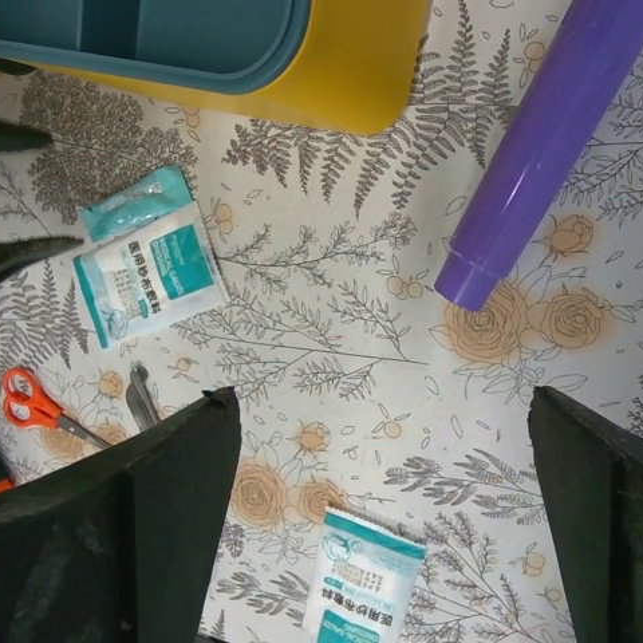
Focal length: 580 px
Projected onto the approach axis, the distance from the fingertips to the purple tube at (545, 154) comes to 12 cm.
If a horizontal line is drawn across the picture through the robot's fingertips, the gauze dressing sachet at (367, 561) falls below it.
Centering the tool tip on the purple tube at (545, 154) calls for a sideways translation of 7 cm right.
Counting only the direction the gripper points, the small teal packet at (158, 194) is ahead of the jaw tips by 18 cm.
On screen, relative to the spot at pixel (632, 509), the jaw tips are higher.
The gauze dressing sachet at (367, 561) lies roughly 21 cm from the fingertips.
